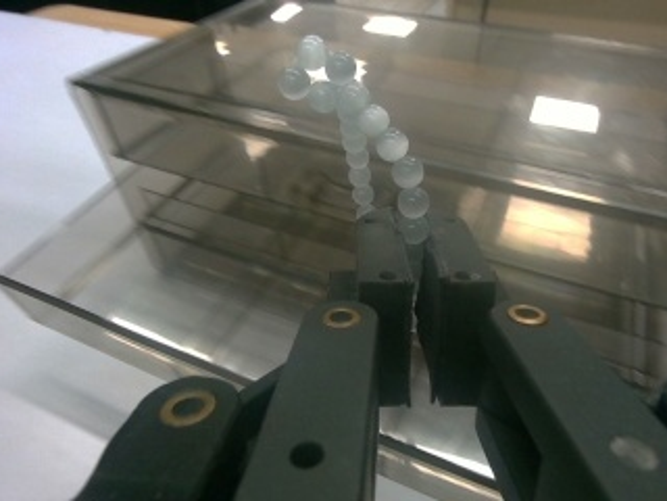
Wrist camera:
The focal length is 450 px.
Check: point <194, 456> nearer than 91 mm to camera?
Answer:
yes
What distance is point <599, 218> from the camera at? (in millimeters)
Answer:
120 mm
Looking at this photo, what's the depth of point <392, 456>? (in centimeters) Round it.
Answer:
12 cm
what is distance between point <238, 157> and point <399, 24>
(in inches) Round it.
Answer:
5 in
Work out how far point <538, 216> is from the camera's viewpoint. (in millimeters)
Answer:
128 mm
